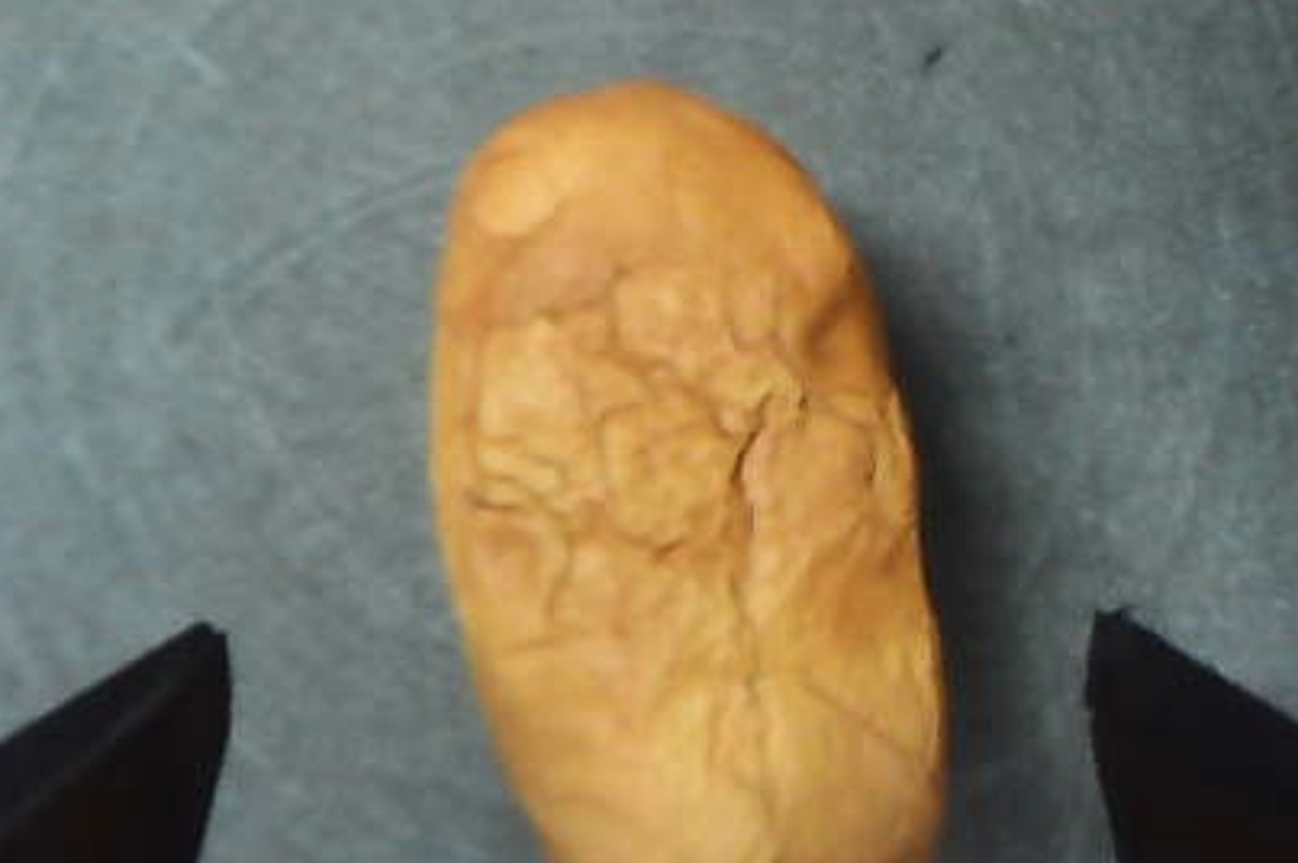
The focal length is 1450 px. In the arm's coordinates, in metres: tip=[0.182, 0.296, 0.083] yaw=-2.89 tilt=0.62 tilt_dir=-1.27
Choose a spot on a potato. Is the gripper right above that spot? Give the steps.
Potato: pixel (677, 523)
Where the gripper would land: (673, 672)
Error right in the image ≈ 0.001 m
Error up in the image ≈ 0.014 m
Image right, in the arm's axes = (cos(yaw), sin(yaw)) = (cos(-2.89), sin(-2.89)) = (-0.969, -0.249)
Image up, in the arm's axes = (-sin(yaw), cos(yaw)) = (0.249, -0.969)
Move = error right · image right + error up · image up = 0.001 · (-0.969, -0.249) + 0.014 · (0.249, -0.969) = (0.003, -0.014) m
Target = tip + move = (0.182, 0.296) + (0.003, -0.014) = (0.185, 0.282) m
Length of the move = √(0.003² + (-0.014)²) = 0.014 m
Lined up (within 0.02 m)? 0.014 < 0.02, so yes
